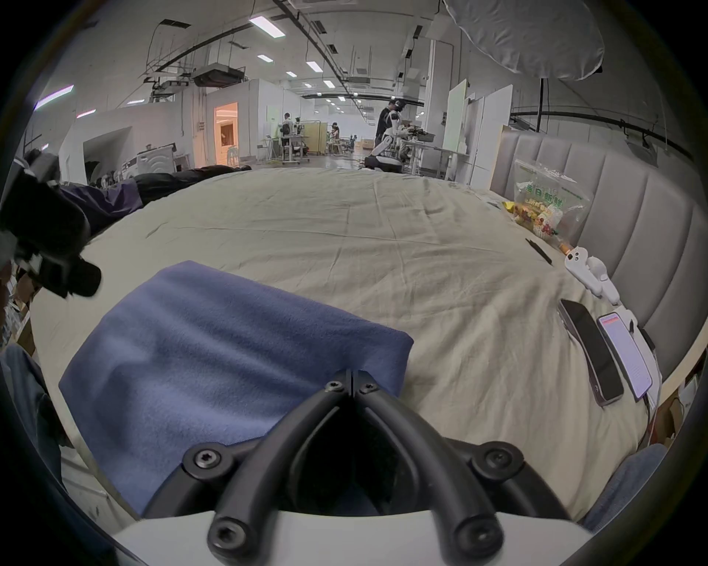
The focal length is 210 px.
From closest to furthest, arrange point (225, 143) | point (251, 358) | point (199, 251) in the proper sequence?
point (251, 358)
point (199, 251)
point (225, 143)

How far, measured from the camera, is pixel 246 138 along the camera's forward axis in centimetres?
511.1

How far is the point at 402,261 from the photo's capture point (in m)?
0.259

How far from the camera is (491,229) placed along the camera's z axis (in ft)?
1.308

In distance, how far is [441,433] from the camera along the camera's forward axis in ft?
0.343

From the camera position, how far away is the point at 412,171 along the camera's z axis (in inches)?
142.45

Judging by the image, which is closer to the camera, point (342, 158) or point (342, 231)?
point (342, 231)

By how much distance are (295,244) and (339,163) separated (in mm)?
5320

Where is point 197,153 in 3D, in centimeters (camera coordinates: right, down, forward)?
(-519.5, -432.3, 474.6)

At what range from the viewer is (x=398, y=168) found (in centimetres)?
350.4

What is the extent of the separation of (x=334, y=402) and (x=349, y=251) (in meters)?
0.212

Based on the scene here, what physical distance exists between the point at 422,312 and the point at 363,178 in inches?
25.56

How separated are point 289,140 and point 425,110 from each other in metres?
3.688

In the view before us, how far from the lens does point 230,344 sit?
124mm

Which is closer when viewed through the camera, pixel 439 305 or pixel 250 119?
pixel 439 305

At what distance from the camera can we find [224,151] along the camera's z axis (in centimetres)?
525.7

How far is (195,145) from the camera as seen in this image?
4.554 meters

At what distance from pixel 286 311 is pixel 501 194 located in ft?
3.496

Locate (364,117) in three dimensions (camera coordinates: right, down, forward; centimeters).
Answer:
(32.5, -519.9, 523.1)

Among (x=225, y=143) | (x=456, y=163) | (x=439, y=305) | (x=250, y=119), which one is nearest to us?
(x=439, y=305)

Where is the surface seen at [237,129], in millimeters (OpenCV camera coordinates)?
(-3858, -5068, 4946)

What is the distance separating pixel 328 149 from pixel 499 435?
7310 millimetres

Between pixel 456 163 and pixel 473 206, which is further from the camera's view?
pixel 456 163
